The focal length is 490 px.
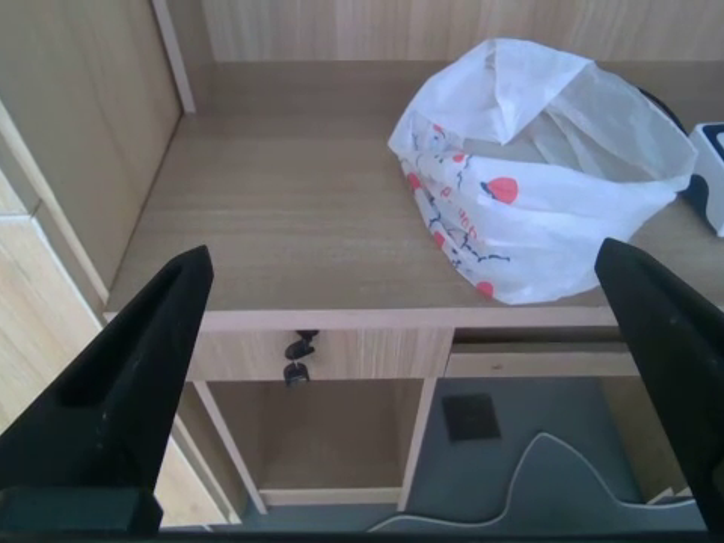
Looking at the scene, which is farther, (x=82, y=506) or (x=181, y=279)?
(x=181, y=279)

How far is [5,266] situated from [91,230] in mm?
67

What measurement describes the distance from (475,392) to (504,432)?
0.104 m

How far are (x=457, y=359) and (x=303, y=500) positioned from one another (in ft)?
1.841

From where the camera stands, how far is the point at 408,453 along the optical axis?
0.757 metres

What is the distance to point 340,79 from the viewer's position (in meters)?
0.682

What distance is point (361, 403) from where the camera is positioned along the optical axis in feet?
3.179

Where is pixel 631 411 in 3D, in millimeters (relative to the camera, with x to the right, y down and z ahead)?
(566, 294, 1042)

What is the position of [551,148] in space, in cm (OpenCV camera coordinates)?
(21.9, -14.1, 58.0)

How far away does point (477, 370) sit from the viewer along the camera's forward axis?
1.763ft

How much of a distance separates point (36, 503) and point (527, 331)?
49.0 centimetres

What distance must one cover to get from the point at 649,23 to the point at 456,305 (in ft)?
1.796

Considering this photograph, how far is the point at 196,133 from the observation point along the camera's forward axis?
596mm

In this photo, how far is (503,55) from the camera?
0.550 m

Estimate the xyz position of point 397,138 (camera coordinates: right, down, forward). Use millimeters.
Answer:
(39, -142, 540)

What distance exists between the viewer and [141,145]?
50.8 centimetres

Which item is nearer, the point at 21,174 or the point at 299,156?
the point at 21,174

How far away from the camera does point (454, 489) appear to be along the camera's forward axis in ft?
3.317

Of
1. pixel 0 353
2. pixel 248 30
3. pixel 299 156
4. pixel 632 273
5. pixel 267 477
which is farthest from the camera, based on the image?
pixel 267 477

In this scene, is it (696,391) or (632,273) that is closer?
(696,391)

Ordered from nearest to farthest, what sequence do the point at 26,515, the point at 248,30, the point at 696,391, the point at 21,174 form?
the point at 26,515
the point at 696,391
the point at 21,174
the point at 248,30

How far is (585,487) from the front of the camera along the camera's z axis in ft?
3.348

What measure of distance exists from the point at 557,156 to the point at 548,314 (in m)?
0.224
